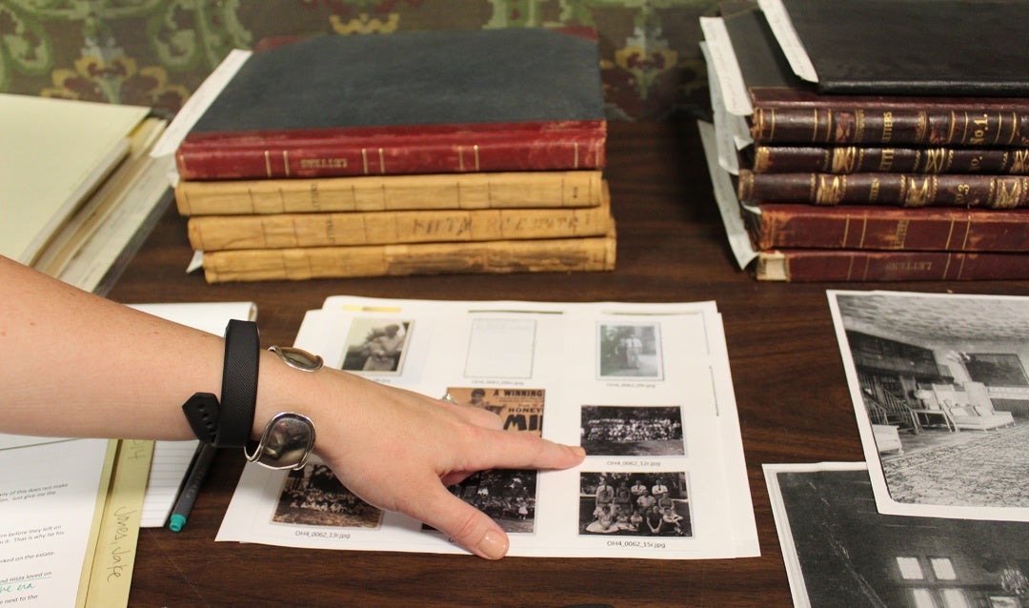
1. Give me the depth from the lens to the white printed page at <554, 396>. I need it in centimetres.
71.2
